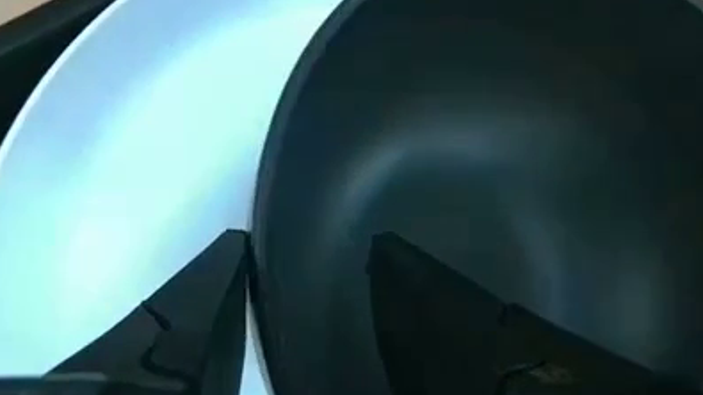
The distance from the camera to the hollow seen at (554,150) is 0.167 m.
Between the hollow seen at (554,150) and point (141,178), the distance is 0.115 m.
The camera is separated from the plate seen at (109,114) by 0.151 m.
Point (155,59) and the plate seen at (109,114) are 0.021 m apart.
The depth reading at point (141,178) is 0.159 m.
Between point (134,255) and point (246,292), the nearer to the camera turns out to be point (246,292).
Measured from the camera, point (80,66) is 0.141 m away.
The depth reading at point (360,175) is 0.149 m.
